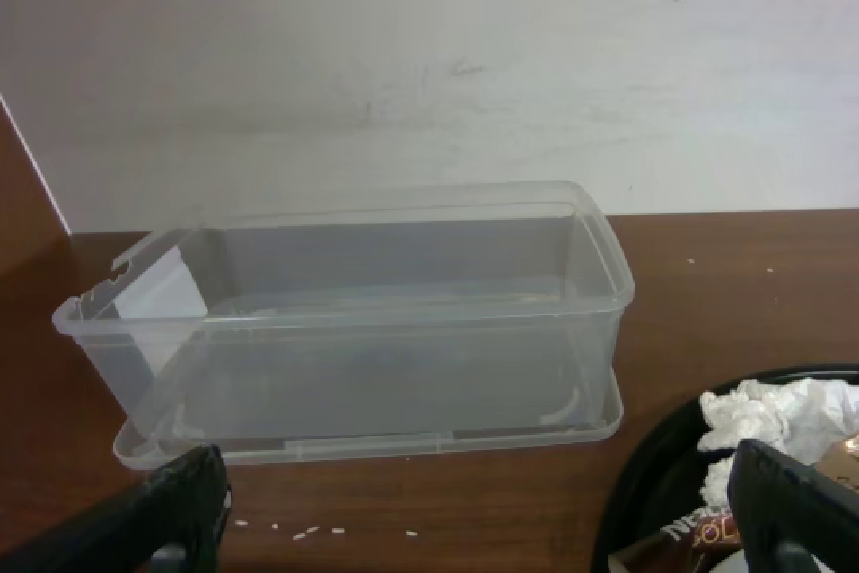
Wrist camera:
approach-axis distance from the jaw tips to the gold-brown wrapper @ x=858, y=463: 12 cm.
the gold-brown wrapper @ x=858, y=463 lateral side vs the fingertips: Right.
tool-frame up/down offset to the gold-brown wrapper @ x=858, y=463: Down 12 cm.
